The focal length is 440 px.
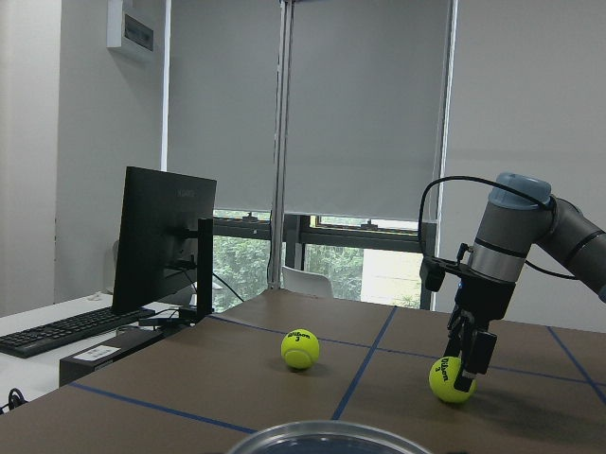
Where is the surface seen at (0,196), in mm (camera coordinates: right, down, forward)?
(-1529, -165, 2213)

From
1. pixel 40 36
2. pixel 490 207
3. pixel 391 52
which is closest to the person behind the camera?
pixel 490 207

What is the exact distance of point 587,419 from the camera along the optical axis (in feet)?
2.144

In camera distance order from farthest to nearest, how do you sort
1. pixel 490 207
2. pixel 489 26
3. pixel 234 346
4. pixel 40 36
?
pixel 489 26, pixel 40 36, pixel 234 346, pixel 490 207

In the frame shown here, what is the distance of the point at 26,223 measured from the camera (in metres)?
2.180

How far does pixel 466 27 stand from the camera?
7.417ft

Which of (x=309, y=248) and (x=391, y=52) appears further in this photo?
(x=309, y=248)

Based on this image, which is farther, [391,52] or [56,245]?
[391,52]

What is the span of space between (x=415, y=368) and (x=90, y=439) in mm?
549

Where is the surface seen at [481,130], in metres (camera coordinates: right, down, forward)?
(0.921, -0.511, 2.267)

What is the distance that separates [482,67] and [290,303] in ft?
5.681

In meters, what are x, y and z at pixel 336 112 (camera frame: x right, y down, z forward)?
(0.194, -0.675, 2.535)

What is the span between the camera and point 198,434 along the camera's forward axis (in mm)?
551

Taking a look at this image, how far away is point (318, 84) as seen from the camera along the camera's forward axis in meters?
2.551

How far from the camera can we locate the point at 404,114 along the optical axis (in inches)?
95.68

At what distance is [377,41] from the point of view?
2443 millimetres

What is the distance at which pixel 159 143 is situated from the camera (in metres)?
2.775

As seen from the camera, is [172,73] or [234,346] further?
[172,73]

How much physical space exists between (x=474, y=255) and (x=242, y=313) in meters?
0.628

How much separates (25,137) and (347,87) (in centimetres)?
169.6

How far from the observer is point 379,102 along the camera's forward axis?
8.082 ft

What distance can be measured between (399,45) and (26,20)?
6.198 ft

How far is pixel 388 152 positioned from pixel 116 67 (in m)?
1.571
